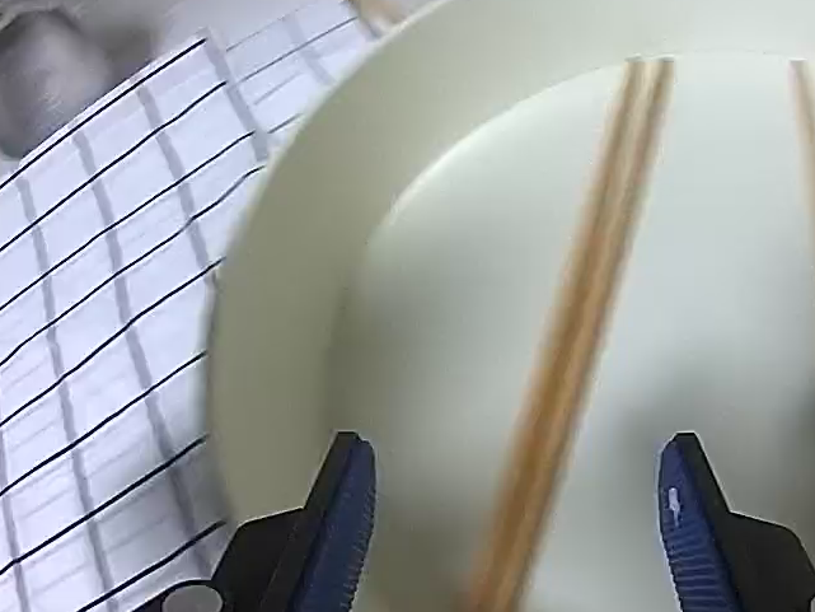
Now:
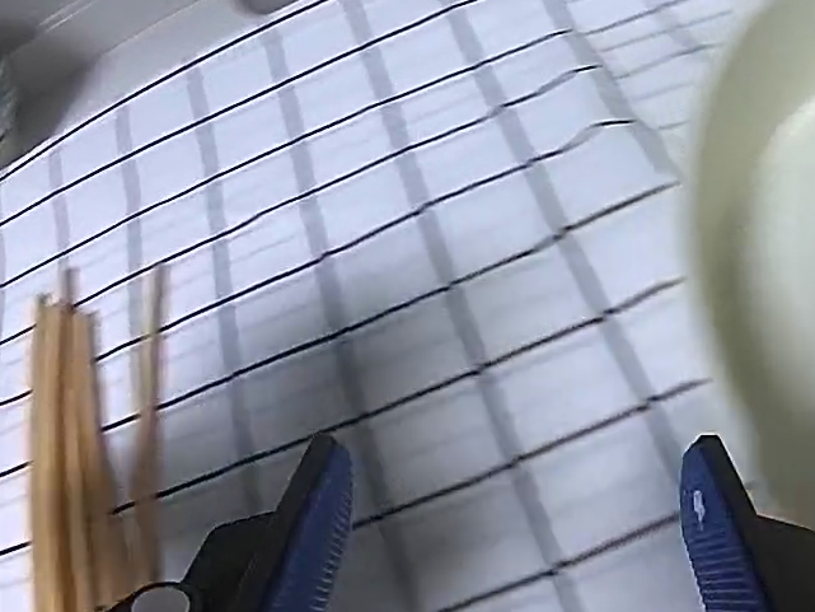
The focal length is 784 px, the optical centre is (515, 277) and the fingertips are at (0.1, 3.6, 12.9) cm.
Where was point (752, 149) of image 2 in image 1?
[362, 227]
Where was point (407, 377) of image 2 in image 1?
[118, 476]
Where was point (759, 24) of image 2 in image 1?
[325, 113]
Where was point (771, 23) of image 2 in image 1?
[342, 108]
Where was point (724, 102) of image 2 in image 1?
[292, 200]
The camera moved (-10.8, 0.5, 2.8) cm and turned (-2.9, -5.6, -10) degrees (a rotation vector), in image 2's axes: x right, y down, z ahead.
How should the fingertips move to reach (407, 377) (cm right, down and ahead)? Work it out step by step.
In image 1: (118, 476)
Lens distortion: too large to triangulate
Estimated depth ≈ 28.1 cm
Right of the camera = (x - centre x) × depth / focal length = (407 - 515) × 28.1 / 784 = -3.9 cm
Down from the camera = (y - centre y) × depth / focal length = (377 - 277) × 28.1 / 784 = 3.6 cm
From the fingertips = (right, down, depth) - fingertips = (-3.9, 3.6, 28.1) - (0.1, 3.6, 12.9) = (-4.0, 0.0, 15.2) cm
Between the fingers? no
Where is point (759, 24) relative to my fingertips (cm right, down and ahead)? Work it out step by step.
In image 1: (325, 113)
Lens distortion: too large to triangulate
Estimated depth ≈ 23.6 cm
Right of the camera ≈ 7.9 cm
Down from the camera ≈ -8.2 cm
From the fingertips = (right, down, depth) - fingertips = (7.9, -8.2, 23.6) - (0.1, 3.6, 12.9) = (7.8, -11.8, 10.7) cm
Between the fingers? no
